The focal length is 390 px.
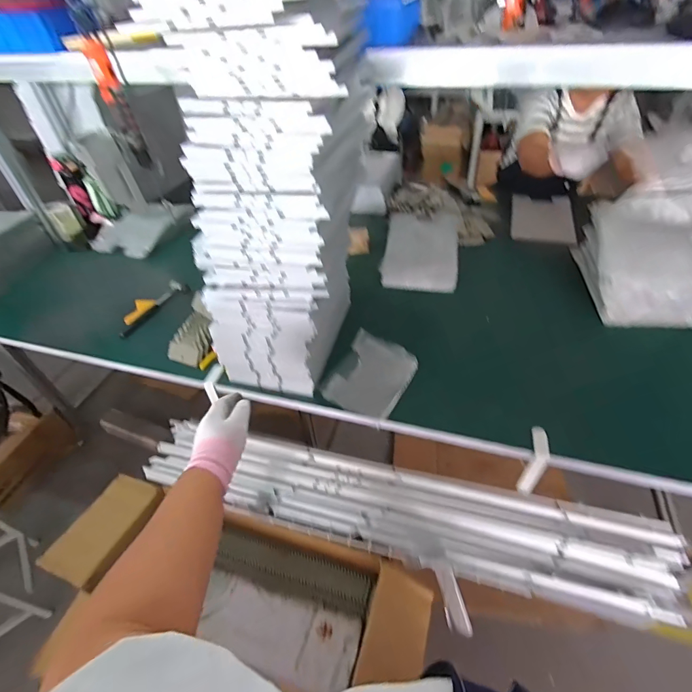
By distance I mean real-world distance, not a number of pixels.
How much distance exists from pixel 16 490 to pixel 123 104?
1369 millimetres

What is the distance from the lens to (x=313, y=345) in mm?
749

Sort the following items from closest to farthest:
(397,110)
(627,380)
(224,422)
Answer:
(224,422), (627,380), (397,110)

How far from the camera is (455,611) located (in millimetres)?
756

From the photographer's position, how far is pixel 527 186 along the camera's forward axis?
1.459 meters

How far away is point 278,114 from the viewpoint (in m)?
0.549

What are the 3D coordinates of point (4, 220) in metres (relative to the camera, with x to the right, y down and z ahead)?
(-1.221, -0.451, 1.385)

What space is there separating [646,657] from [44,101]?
2.624 m

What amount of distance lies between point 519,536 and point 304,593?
1.560 ft

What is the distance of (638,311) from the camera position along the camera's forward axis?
2.985 ft

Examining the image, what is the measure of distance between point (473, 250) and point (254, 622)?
1.129 meters

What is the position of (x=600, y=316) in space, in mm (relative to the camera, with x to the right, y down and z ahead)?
(633, -74, 964)

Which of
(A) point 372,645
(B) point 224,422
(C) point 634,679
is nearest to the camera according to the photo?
(B) point 224,422

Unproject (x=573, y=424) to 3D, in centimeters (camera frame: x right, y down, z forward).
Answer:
(58.3, 20.1, 98.9)

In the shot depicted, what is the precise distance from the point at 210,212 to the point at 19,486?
1388 mm

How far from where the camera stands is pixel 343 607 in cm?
81.0

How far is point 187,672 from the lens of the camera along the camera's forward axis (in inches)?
8.71

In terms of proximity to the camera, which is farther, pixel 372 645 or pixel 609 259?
pixel 609 259

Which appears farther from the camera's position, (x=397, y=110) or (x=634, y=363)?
(x=397, y=110)

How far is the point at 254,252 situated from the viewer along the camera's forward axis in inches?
25.82

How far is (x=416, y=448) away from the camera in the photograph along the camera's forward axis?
1.428 meters

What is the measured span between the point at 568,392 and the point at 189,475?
93.6 centimetres

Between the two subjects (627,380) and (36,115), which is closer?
(627,380)
